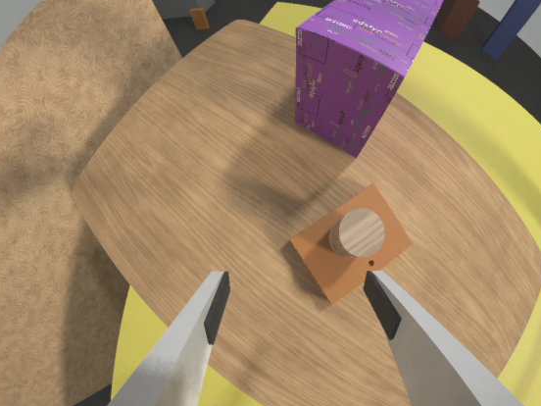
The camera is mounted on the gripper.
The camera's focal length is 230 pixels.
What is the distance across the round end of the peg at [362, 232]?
3.4cm.

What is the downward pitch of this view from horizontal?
76 deg.

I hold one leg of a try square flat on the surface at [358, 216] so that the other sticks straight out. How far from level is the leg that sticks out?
90 deg.

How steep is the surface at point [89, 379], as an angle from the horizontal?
90 deg.

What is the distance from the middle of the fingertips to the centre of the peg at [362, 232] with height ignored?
5.4cm.

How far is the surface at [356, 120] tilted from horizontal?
90 deg.

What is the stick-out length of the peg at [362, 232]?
4.3cm.

